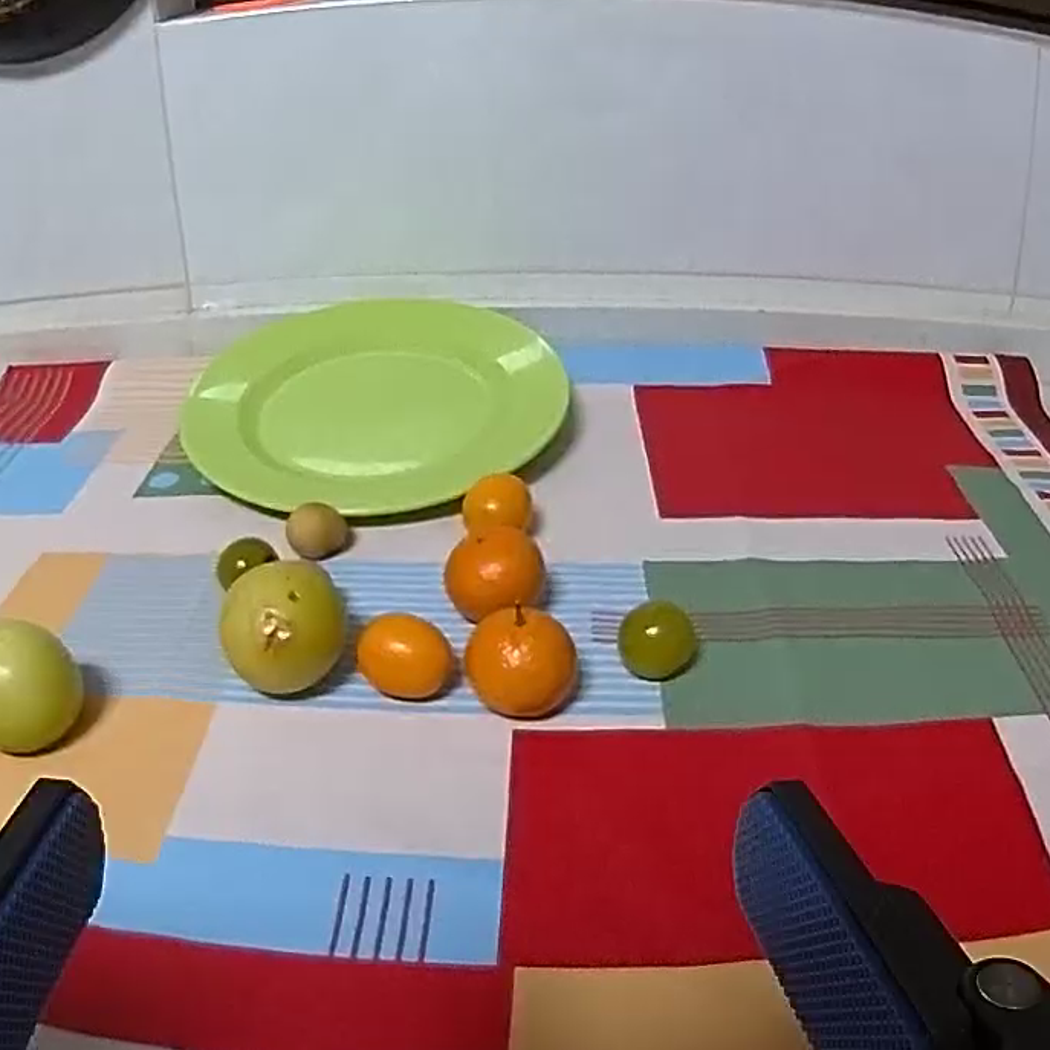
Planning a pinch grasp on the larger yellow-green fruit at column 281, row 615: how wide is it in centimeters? 4.7 cm
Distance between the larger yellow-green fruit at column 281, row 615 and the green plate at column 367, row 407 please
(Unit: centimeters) 24.0 cm
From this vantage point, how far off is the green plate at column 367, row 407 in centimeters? 55.5 cm
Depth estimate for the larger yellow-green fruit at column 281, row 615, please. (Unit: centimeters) 33.8 cm
